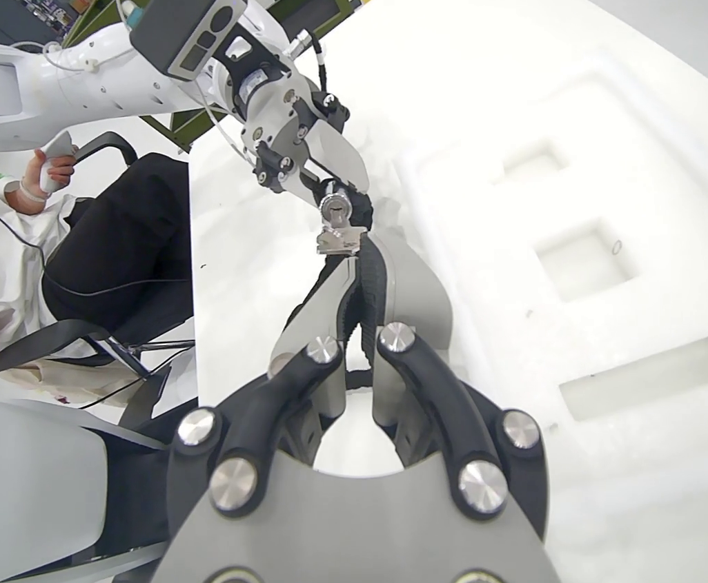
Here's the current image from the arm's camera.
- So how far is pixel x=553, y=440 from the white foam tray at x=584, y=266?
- distance from pixel x=553, y=440 to the white foam tray at x=584, y=266 is roughly 12.2 centimetres
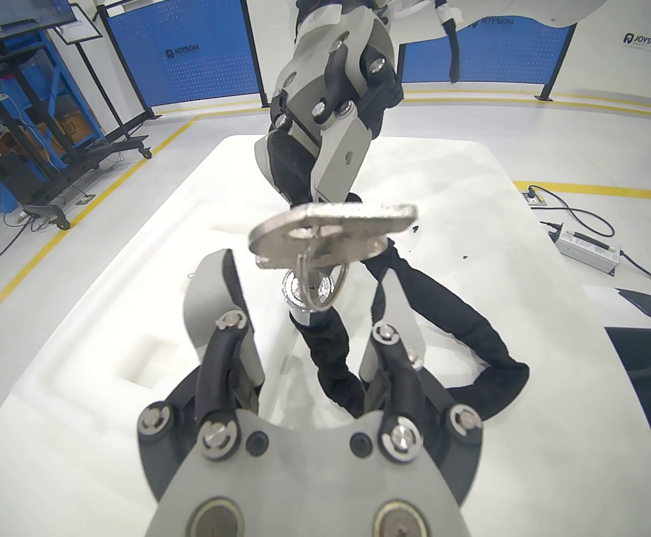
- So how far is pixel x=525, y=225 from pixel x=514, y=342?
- distance from pixel x=525, y=225 to pixel x=514, y=342 is roughly 20.5 centimetres
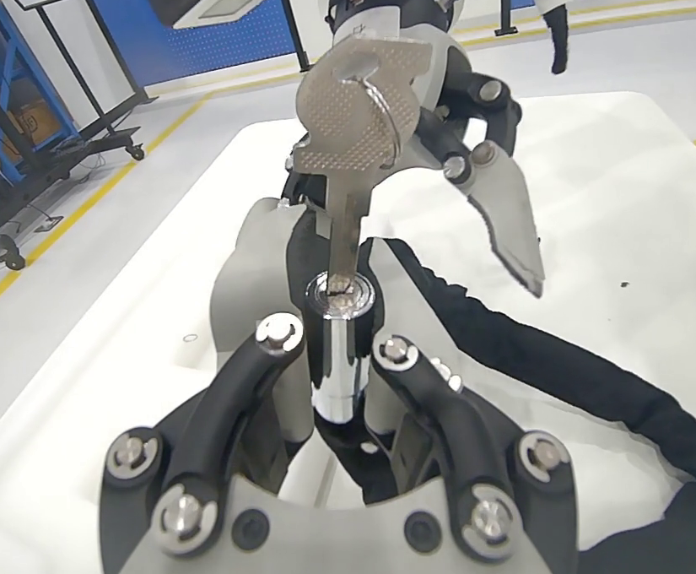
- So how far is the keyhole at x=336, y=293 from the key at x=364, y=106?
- distance from the keyhole at x=336, y=293 to the key at x=364, y=106 is roughly 4.7 centimetres
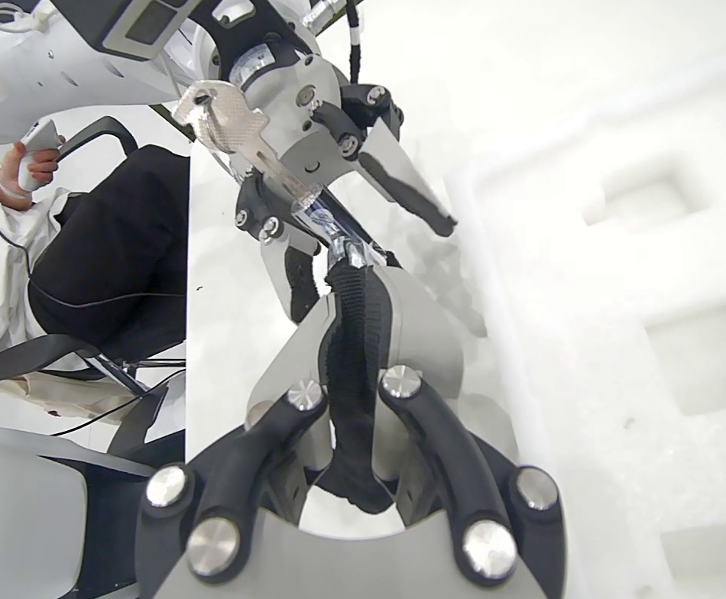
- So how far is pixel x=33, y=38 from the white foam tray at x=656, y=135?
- distance from pixel x=33, y=38 to the white foam tray at x=656, y=135 is roughly 45.3 centimetres
